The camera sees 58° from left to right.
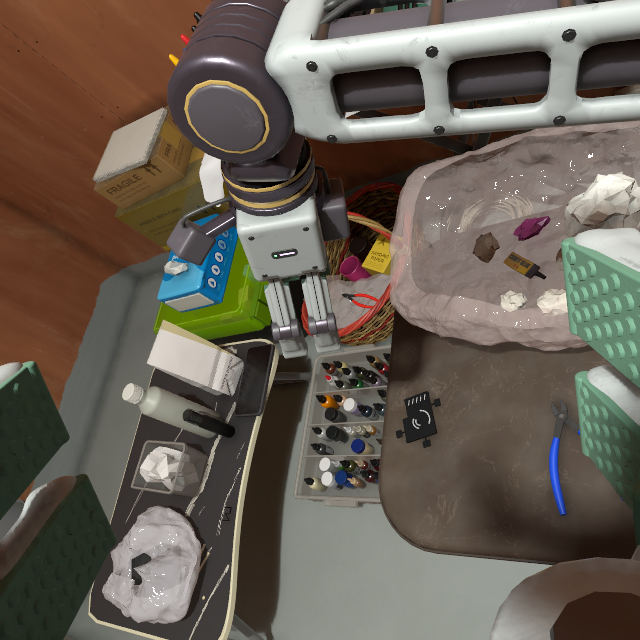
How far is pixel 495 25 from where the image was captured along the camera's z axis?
25.7cm

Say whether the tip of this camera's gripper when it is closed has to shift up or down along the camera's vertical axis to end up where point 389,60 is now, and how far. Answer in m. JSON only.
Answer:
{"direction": "up", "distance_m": 0.145}

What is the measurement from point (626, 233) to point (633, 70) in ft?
0.700

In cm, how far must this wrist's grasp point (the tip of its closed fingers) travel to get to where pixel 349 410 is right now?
119.7

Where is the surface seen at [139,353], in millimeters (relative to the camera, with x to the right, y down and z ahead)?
(-646, 120, 2049)

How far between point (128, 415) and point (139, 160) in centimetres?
96.0

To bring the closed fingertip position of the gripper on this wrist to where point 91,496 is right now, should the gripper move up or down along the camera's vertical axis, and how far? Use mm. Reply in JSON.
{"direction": "down", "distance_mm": 22}

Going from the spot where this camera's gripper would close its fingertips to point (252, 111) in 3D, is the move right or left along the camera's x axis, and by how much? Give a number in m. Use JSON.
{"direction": "left", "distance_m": 0.035}

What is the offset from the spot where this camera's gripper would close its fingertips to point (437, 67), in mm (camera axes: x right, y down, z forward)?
(58, -141, 148)

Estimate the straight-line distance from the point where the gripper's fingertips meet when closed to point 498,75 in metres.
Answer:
0.227

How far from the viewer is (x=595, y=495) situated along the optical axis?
596 millimetres

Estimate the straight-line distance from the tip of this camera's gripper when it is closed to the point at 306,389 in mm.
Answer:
1374

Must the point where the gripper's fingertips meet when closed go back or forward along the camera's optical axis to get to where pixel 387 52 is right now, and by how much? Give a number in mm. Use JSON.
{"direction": "forward", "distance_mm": 147}

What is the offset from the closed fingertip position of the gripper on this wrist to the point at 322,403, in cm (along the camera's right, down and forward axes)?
(0.7, 18.1, 124.1)

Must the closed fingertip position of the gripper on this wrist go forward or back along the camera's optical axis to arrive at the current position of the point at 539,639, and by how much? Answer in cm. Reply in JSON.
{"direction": "back", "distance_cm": 9.2}

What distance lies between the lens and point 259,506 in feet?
4.661

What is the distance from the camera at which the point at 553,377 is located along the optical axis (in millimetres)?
675

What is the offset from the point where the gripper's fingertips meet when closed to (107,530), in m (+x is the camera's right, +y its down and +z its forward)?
(-0.050, 0.031, 0.010)

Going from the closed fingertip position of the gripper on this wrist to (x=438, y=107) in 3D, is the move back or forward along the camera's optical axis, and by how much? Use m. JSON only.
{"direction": "forward", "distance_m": 0.166}

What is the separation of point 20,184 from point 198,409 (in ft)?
3.666
